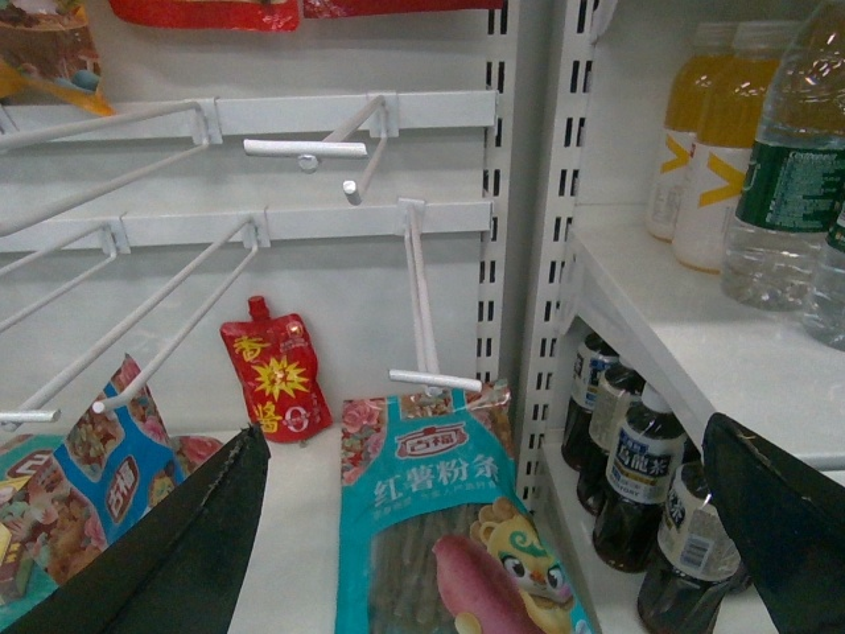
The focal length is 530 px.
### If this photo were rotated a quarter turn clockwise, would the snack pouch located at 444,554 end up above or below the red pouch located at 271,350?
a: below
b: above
a

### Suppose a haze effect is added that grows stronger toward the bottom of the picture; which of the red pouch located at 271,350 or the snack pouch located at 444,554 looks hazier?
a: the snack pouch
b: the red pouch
a

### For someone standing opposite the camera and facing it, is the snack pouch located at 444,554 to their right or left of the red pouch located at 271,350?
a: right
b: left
b

